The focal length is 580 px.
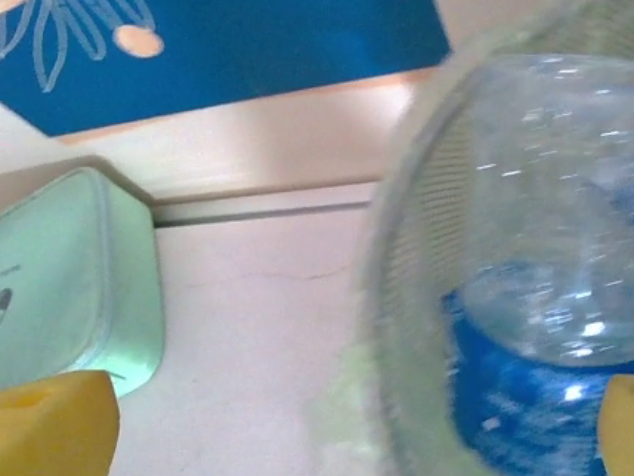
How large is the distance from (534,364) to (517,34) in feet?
0.396

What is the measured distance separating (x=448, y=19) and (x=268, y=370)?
1.074 ft

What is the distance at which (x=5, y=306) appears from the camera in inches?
22.62

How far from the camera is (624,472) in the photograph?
3.43 inches

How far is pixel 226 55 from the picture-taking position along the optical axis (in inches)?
17.39

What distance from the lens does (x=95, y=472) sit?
9.3 centimetres

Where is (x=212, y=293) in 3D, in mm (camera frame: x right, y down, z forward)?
(-103, 54, 585)

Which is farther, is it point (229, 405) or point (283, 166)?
point (283, 166)

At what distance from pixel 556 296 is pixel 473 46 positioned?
104mm

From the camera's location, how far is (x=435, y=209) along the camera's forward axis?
7.95 inches

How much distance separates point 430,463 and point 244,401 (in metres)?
0.364

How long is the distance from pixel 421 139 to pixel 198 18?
0.884 feet

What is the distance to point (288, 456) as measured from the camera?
1.587ft

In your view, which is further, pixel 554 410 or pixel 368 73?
pixel 368 73

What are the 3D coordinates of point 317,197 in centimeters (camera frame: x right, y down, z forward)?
(0.1, -4.2, 58.9)

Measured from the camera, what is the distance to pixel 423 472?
0.570 feet

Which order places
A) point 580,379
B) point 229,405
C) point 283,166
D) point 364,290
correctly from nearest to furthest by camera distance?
point 580,379 → point 364,290 → point 229,405 → point 283,166

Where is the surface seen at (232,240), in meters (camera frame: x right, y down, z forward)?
(-0.085, 0.001, 0.603)

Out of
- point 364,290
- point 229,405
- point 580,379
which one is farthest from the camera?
point 229,405

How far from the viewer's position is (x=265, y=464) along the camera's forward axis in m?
0.489

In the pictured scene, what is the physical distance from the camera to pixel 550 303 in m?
0.155

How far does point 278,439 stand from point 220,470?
57 millimetres

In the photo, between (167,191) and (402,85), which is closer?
(402,85)
